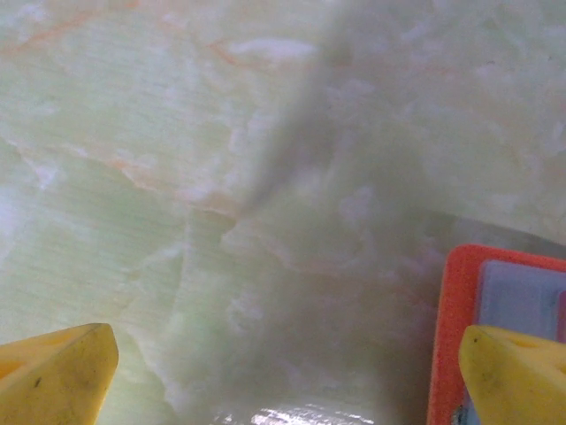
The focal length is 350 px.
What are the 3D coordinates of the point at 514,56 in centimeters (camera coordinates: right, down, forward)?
(8.8, -5.9, 13.1)

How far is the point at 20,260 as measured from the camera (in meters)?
0.108

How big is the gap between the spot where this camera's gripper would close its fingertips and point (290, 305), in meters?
0.021

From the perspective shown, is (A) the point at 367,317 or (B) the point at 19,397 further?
(A) the point at 367,317

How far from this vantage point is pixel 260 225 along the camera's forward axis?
0.117 meters

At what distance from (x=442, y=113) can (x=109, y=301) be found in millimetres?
132

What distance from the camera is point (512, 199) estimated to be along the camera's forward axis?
12.7 centimetres

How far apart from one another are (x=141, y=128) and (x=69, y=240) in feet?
0.140

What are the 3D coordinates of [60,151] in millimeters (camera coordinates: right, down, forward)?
(-72, -20, 112)

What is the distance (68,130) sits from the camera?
0.112m

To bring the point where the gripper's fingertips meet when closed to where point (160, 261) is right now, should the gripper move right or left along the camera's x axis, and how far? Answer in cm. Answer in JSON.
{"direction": "left", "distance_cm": 4.1}

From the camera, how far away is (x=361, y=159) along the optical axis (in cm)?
12.2

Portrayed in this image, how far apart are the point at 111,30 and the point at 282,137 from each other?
68mm

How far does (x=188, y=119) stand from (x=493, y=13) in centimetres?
12.1

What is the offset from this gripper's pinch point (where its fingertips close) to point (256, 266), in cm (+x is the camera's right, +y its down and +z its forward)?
(-1.0, -1.2, 2.0)

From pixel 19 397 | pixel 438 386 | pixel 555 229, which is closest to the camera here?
pixel 19 397

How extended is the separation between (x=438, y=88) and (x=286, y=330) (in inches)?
4.02

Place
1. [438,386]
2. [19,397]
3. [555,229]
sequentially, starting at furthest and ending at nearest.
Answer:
[555,229]
[438,386]
[19,397]

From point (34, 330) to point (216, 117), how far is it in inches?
3.49

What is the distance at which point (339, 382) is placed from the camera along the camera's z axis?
0.380 ft

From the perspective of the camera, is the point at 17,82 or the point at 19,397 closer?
the point at 19,397

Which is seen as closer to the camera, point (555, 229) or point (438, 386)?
point (438, 386)

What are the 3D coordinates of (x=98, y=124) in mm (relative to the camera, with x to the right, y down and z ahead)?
(-61, -29, 113)

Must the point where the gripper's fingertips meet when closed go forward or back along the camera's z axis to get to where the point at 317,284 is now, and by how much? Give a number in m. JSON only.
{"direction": "forward", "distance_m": 0.022}

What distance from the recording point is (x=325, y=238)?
0.119 metres

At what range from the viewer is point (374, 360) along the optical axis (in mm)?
117

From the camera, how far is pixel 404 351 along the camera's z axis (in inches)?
4.67
